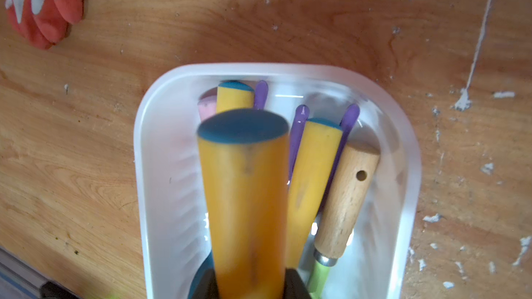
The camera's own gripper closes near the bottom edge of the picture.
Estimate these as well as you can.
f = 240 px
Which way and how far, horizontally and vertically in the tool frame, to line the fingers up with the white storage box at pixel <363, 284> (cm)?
The alignment correction needed for the white storage box at pixel <363, 284> in gripper coordinates is 8.4 cm right and 9.0 cm down.
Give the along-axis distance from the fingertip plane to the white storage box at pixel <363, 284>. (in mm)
66 mm or so.
